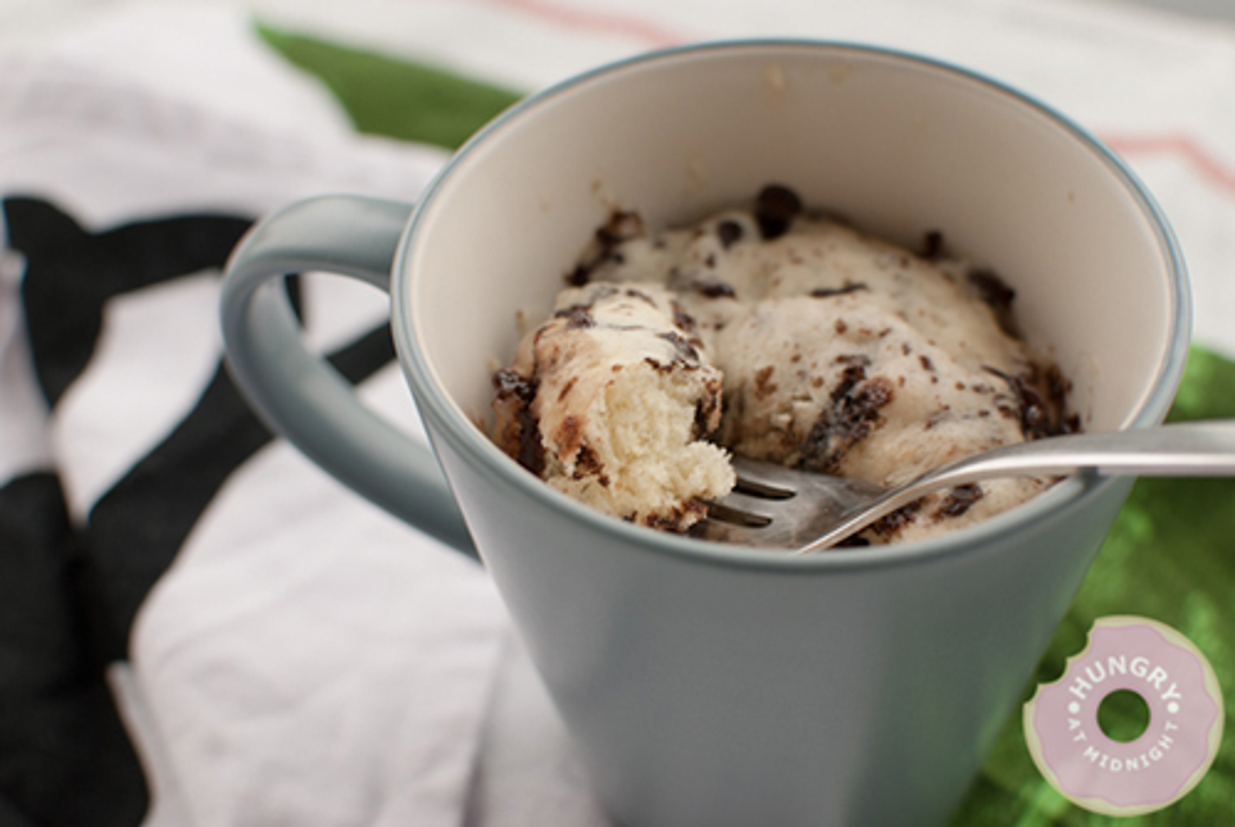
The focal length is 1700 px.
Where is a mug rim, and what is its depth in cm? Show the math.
Location: (769, 556)
Endpoints: (398, 341), (1184, 349)
Apparent span = √((1184 - 398)² + (349 - 341)²) = 786 px
Real span ≈ 8.0 cm
Depth = focal length · real span / apparent span = 1700 · 8.0 / 786 = 17.3 cm
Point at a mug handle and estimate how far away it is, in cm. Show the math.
Location: (309, 376)
Endpoints: (275, 213), (473, 556)
Apparent span = √((473 - 275)² + (556 - 213)²) = 396 px
Real span ≈ 5.2 cm
Depth = focal length · real span / apparent span = 1700 · 5.2 / 396 = 22.3 cm
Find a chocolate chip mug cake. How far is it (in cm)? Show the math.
Location: (771, 369)
Endpoints: (495, 374), (1058, 374)
Apparent span = 1058 - 495 = 563 px
Real span ≈ 6.9 cm
Depth = focal length · real span / apparent span = 1700 · 6.9 / 563 = 20.8 cm
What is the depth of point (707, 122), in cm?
22.7
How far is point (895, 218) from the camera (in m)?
0.233
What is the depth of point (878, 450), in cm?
20.3
